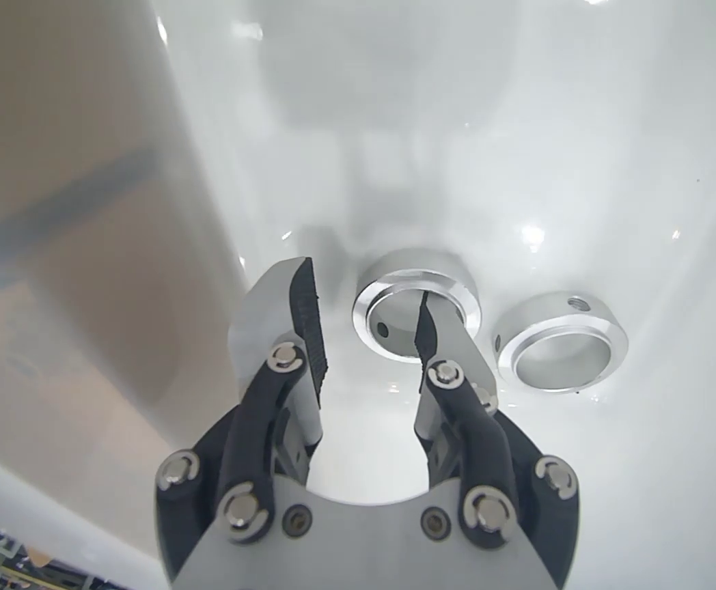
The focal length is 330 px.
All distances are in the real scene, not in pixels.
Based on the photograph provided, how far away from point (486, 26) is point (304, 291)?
8.9cm

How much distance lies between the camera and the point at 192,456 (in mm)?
72

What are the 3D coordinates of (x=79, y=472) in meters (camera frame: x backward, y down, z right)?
(-0.075, 0.042, -0.066)

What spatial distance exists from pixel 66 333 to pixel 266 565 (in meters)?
0.066

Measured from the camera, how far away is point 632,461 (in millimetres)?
200

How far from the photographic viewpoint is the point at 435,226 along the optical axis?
0.114m

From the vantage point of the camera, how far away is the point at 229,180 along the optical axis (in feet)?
0.363

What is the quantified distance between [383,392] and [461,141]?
12.7 cm

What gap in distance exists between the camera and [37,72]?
6.2cm

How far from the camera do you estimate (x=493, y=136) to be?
0.094 meters

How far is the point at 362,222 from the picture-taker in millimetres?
116

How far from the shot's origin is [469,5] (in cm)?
7.7

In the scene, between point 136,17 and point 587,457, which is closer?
point 136,17

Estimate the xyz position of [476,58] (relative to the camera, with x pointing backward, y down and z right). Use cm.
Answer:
(-8.3, -6.3, 3.1)

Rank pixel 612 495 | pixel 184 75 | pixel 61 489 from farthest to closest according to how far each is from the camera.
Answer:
1. pixel 612 495
2. pixel 184 75
3. pixel 61 489

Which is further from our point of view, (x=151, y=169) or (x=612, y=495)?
(x=612, y=495)

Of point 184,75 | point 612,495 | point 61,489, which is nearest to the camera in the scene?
point 61,489

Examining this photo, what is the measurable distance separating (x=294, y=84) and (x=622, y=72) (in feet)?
0.294

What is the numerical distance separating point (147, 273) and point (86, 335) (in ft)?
0.080

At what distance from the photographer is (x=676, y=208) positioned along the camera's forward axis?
100 mm

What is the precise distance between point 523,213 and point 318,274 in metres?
0.078

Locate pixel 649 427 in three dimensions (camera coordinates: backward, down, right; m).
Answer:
(-0.174, 0.076, 0.167)

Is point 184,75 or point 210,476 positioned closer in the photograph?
point 210,476
